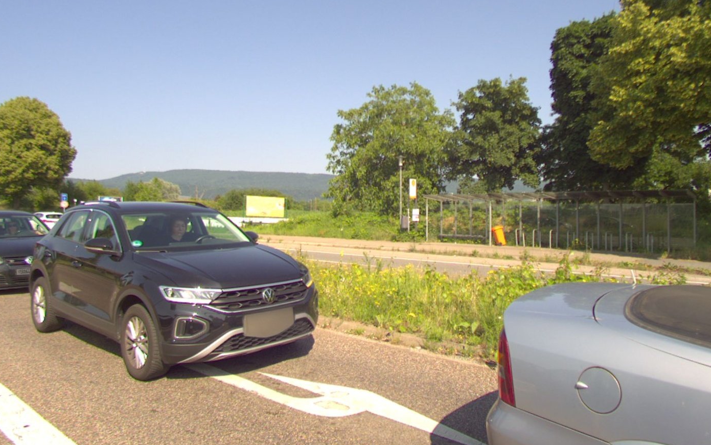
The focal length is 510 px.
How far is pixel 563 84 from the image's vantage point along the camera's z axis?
96.4ft

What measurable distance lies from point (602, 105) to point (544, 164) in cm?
916

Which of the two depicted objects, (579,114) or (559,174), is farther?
(559,174)

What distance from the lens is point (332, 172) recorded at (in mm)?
38140

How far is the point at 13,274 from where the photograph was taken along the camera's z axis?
8.52 m

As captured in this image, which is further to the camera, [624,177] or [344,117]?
[344,117]

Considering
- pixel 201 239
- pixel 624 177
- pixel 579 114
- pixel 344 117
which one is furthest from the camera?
pixel 344 117

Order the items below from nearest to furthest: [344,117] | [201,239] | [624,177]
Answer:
[201,239]
[624,177]
[344,117]

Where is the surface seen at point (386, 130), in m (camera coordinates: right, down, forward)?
(2.11, -5.98, 33.62)

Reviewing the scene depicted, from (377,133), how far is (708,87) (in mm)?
19571

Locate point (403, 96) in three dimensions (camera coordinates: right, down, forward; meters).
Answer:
(3.24, -8.29, 34.17)

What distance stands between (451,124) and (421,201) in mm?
7800

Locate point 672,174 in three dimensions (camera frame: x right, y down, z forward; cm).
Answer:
(2044, -301, 3236)

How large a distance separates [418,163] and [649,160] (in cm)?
1373

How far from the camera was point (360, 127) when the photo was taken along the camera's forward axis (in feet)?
124

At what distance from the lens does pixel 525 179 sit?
3147 centimetres

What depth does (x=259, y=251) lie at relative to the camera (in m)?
5.48

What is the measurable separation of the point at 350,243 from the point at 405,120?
9.97 meters

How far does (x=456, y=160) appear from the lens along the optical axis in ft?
110

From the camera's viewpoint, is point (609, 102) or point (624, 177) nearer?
point (609, 102)

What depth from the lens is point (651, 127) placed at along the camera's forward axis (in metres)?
20.5

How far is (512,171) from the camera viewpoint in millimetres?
31463

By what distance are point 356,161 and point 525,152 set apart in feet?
35.8
